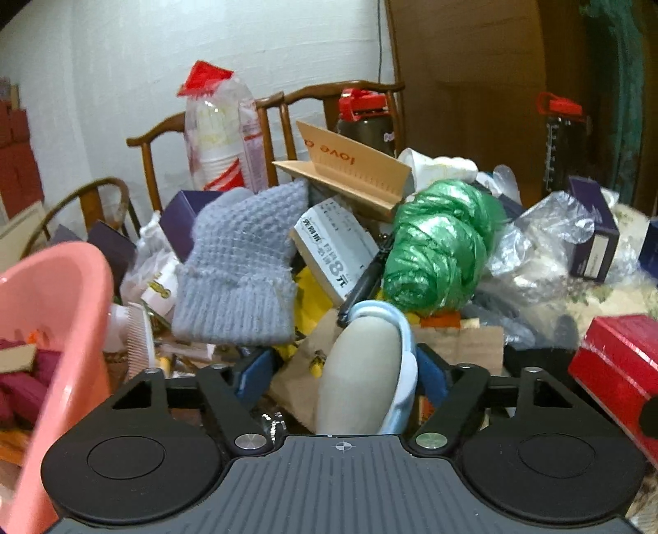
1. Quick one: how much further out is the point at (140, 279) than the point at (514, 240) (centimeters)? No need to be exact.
Approximately 7 cm.
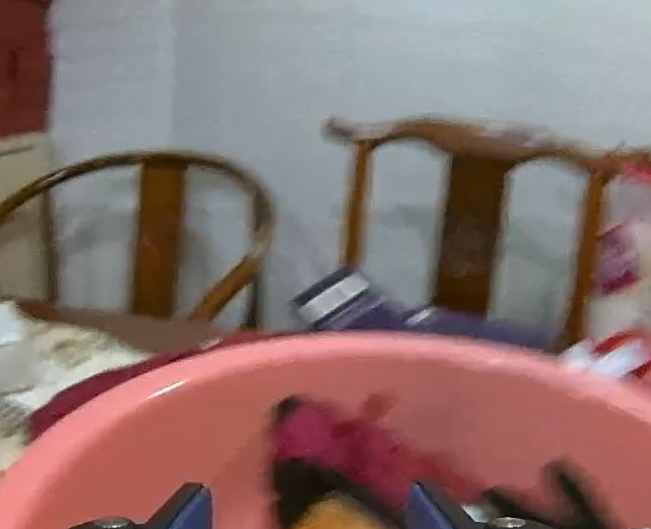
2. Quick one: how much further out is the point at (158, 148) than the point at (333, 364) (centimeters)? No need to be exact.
Approximately 112 cm.
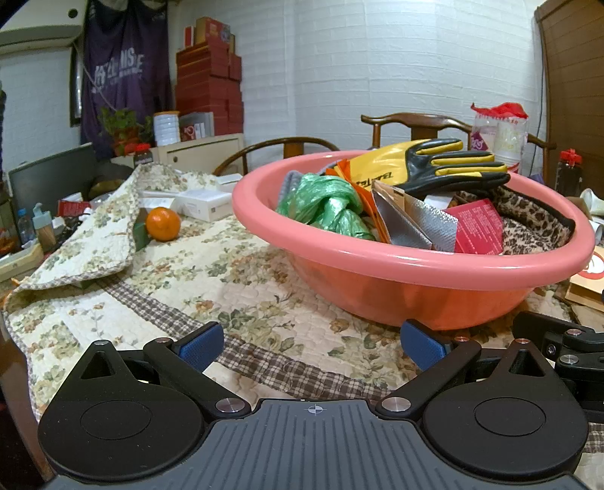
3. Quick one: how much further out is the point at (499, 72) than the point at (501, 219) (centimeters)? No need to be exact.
Approximately 73 cm.
